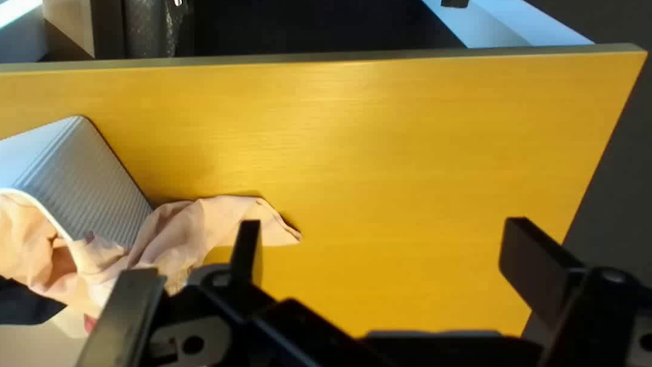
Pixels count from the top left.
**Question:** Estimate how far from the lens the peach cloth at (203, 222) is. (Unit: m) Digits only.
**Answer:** 0.551

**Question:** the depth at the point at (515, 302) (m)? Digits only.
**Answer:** 0.725

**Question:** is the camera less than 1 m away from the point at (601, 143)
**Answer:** yes

